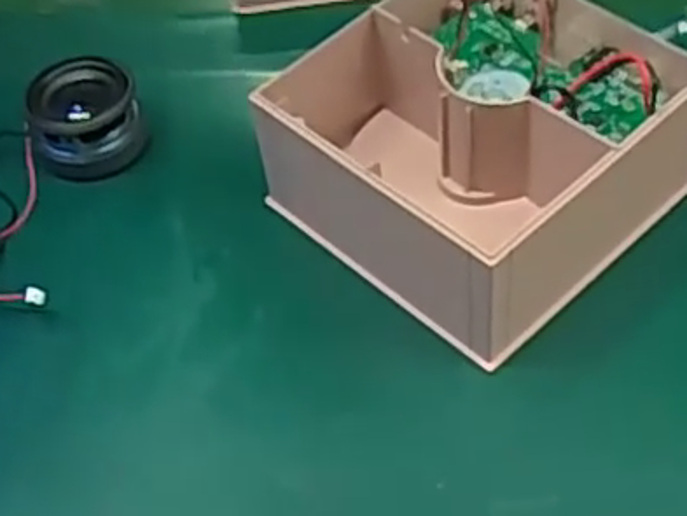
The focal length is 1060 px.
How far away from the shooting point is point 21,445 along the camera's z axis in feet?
1.022

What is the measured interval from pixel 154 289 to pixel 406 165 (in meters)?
0.093

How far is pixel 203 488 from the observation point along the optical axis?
299mm

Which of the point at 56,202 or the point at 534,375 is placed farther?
the point at 56,202

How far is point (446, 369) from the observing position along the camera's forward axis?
0.317 metres

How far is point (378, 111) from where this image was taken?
14.69 inches

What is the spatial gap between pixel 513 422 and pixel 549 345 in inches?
1.07

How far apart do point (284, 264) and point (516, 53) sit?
0.103 metres

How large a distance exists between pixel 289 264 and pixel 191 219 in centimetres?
4.0

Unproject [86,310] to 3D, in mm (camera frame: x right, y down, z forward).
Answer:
(-83, 17, 340)

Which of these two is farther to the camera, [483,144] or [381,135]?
[381,135]

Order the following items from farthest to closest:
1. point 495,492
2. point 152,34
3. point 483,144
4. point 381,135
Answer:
point 152,34 > point 381,135 > point 483,144 > point 495,492

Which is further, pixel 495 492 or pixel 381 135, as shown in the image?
pixel 381 135

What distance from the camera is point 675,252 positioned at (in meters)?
0.331

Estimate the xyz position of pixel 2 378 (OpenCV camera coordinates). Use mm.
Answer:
(-106, 37, 327)

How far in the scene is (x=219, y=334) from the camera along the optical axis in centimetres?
33.1

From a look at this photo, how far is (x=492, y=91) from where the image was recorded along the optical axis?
0.334m

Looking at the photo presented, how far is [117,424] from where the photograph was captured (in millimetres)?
314

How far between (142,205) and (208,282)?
0.043m

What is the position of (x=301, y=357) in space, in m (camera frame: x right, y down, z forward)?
(-0.013, 0.031, 0.325)

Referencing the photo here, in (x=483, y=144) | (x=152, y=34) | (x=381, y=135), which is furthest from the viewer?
(x=152, y=34)

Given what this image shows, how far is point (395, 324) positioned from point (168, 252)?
0.081m

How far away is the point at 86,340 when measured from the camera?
33.4 centimetres
